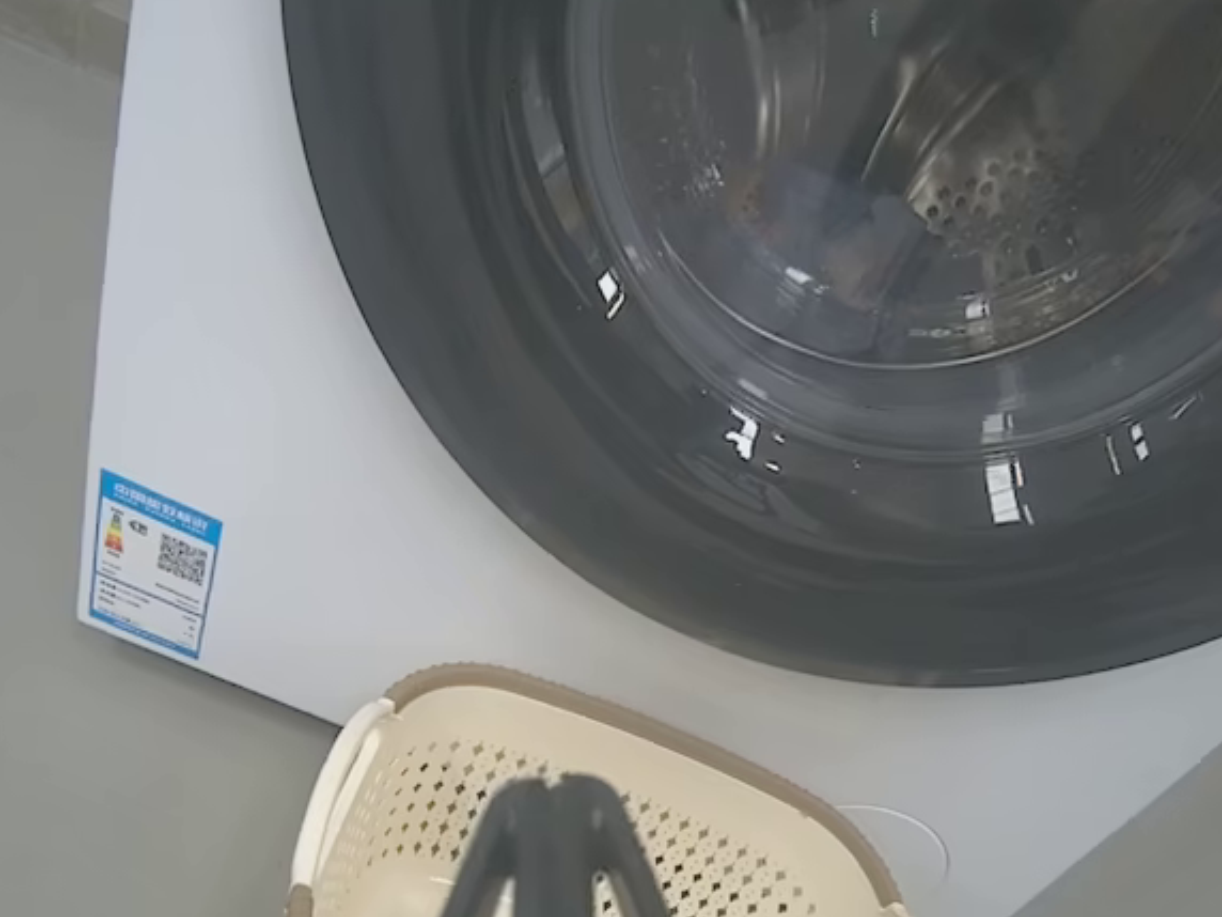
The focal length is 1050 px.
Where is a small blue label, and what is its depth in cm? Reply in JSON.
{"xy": [152, 539], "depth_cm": 52.7}
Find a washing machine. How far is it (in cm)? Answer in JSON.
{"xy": [676, 127], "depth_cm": 37.8}
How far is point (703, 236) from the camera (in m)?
0.400
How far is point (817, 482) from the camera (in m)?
0.431
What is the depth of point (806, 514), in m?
0.433
